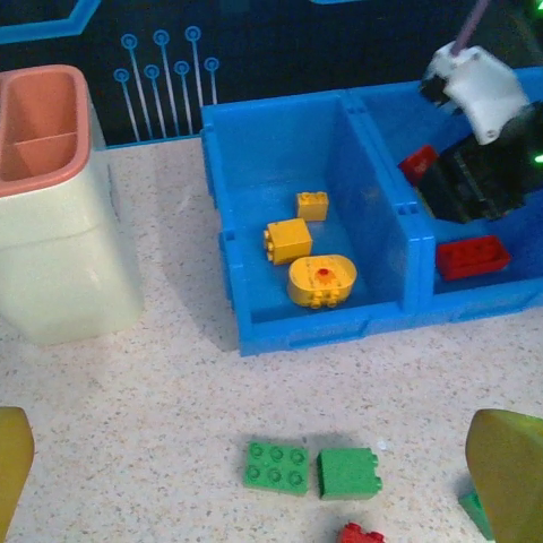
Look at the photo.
Should the end effector go left or right so it's aligned with the beige holder near (27, 238)? Tell me briefly. Confirmed: left.
What's the approach-axis offset to the beige holder near (27, 238) from the fingertips? Tell me briefly. About 202 millimeters.
